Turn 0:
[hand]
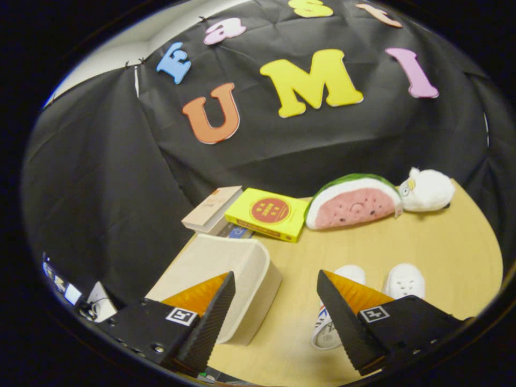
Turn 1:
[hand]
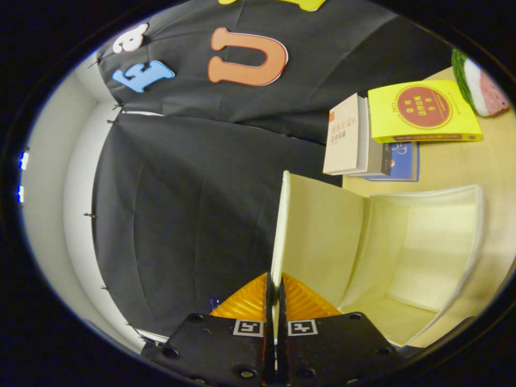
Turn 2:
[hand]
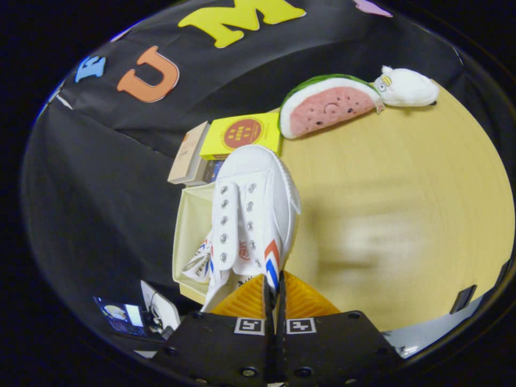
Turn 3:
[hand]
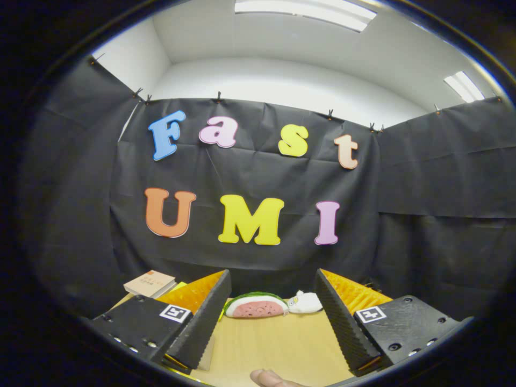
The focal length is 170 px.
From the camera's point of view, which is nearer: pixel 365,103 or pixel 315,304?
pixel 315,304
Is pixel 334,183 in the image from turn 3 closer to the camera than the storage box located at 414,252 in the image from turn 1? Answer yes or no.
No
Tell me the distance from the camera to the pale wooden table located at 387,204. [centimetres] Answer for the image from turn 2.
27.8
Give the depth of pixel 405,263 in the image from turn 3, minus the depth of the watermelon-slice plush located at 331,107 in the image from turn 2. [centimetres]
40.1
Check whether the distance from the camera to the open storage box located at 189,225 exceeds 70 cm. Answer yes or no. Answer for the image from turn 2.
No
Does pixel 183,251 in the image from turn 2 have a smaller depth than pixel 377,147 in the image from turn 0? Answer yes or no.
Yes
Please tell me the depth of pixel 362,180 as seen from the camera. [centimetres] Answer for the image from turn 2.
33.1
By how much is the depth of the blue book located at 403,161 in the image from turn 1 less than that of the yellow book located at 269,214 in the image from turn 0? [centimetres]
24.6
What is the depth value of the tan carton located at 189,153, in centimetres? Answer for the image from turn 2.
60.5
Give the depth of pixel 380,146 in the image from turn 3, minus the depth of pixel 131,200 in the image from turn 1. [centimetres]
28.1
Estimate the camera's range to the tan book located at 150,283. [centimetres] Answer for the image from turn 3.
61.2
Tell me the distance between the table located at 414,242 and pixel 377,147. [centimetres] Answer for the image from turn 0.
45.7
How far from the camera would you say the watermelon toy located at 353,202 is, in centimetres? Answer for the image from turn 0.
41.6
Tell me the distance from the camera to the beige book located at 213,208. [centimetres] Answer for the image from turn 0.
63.5
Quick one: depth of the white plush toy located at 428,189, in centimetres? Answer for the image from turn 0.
30.0
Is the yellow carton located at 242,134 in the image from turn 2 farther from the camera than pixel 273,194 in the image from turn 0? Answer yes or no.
No
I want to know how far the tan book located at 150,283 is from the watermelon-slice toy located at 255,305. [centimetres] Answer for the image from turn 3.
53.3
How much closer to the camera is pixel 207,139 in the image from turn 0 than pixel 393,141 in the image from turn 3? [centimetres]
18.8
